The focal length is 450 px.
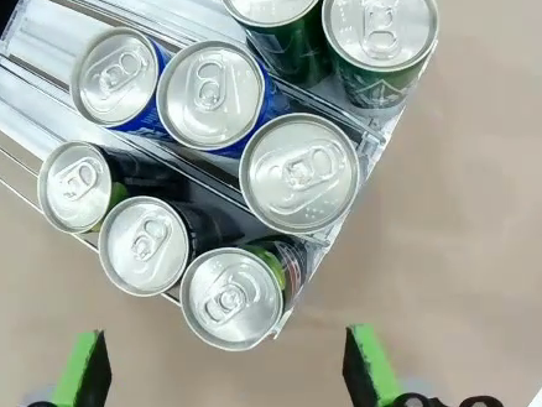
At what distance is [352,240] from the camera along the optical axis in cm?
32.6

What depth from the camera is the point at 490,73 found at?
0.986ft

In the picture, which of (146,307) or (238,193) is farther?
(146,307)

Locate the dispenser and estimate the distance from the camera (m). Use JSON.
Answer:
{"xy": [63, 9], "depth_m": 0.361}

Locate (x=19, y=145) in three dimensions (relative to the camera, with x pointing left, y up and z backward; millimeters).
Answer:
(241, 56, -378)

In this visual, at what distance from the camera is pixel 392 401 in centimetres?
10.4

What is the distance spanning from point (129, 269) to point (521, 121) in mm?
292

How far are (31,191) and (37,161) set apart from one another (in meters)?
0.029

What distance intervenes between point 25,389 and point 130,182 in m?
0.311

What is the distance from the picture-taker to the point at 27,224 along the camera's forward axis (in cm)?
38.0

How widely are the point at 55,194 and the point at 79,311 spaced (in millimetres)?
180

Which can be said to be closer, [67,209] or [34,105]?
[67,209]

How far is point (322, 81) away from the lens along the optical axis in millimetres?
307

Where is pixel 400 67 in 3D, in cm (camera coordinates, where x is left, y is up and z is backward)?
(-5.6, 5.8, -18.1)

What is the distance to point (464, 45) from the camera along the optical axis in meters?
0.303

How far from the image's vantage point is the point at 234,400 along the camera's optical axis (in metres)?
0.347

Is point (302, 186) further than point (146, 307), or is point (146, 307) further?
point (146, 307)

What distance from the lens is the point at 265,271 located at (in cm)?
21.0
